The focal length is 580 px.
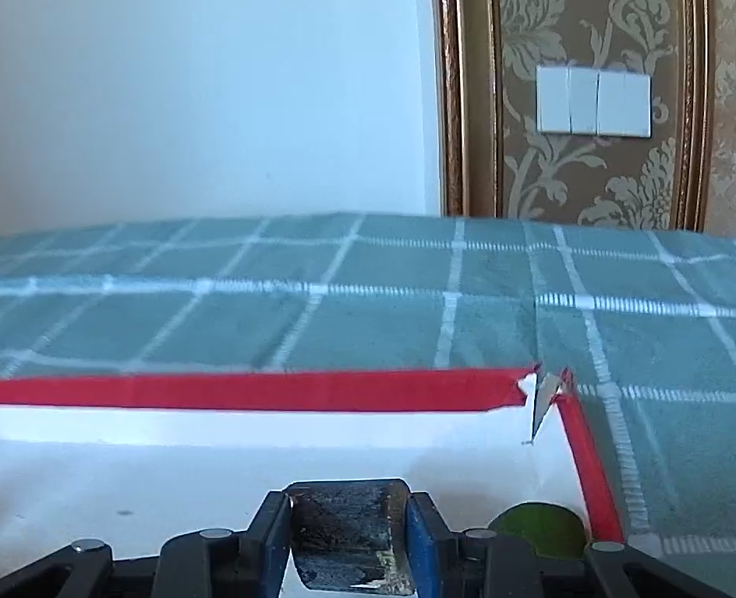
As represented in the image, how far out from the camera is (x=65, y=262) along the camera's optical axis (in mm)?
507

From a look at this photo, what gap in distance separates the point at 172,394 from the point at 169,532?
0.066 metres

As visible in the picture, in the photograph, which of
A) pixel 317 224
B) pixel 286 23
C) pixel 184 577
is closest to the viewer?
pixel 184 577

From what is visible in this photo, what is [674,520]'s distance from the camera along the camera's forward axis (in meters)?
0.194

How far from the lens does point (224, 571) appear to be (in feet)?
0.286

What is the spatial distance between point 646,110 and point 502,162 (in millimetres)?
231

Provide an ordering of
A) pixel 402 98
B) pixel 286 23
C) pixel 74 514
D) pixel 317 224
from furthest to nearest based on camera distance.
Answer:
pixel 402 98 > pixel 286 23 > pixel 317 224 > pixel 74 514

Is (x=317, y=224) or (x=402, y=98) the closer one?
(x=317, y=224)

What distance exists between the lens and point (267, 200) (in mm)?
820

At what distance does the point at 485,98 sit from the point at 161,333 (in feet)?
1.697

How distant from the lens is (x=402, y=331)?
0.346 metres

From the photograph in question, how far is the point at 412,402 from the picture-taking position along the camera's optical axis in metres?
0.238

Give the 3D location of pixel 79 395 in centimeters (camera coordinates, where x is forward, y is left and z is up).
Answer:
(24.9, 13.6, -4.3)

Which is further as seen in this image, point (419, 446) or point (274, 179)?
point (274, 179)

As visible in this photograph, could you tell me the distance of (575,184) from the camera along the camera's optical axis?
2.492 feet

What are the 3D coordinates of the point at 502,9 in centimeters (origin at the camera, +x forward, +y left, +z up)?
(66.0, -17.0, 36.9)

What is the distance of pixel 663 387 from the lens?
0.277 m

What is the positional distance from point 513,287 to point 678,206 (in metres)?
0.552

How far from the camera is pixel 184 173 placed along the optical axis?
79.4 centimetres

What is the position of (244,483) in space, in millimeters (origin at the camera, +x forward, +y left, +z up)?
(225, 50, -74)

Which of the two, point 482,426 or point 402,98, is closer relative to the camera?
point 482,426

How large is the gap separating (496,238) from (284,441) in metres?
0.302

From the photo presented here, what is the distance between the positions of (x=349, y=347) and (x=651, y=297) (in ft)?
0.701
